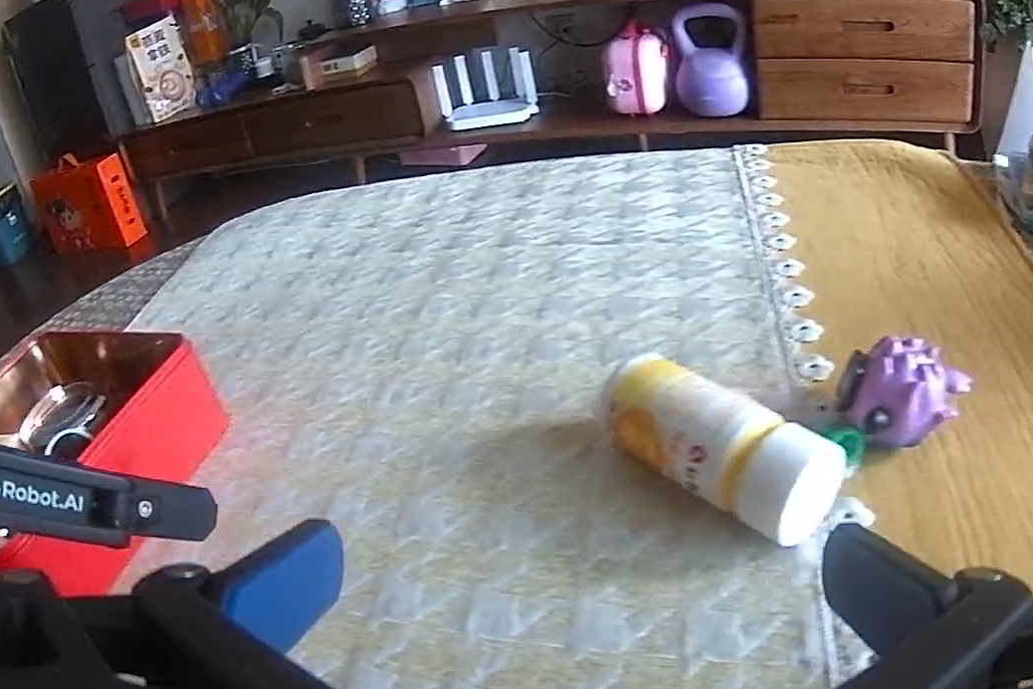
Query: To swap the bottle seen at column 715, row 441 and the purple toy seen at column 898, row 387, which way should someone at the camera slide the bottle seen at column 715, row 441, right or left?
Options: right | left
Result: right
Query: Suppose I rotate this shot 90° clockwise to make it portrait. Will the bottle seen at column 715, row 441 sit higher or lower in the frame than the purple toy?
Options: higher | lower
Result: higher
Query: Nudging the round lid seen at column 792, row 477 so it sits further from the image's vertical centre line means moving it which way, right or left?
Options: left | right
Result: right
Query: A person stands in front of the camera, facing it. Which of their hands, left or right, is nearer to the round lid?
Options: left | right
Result: left
